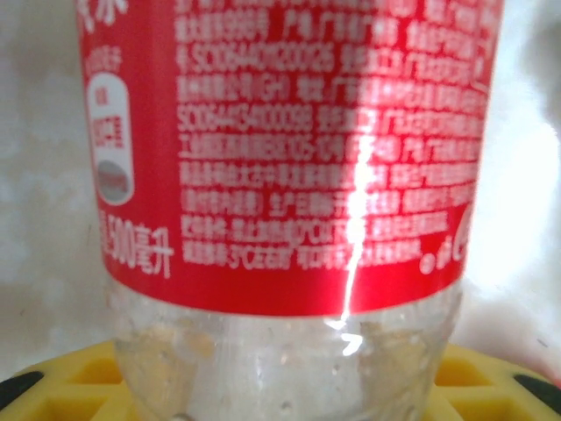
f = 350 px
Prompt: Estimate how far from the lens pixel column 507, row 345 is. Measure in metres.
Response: 0.151 m.

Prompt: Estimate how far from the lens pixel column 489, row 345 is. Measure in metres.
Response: 0.152 m.

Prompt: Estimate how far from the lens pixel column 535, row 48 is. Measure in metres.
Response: 0.124 m.

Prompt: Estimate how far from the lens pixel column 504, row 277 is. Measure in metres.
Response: 0.144 m.

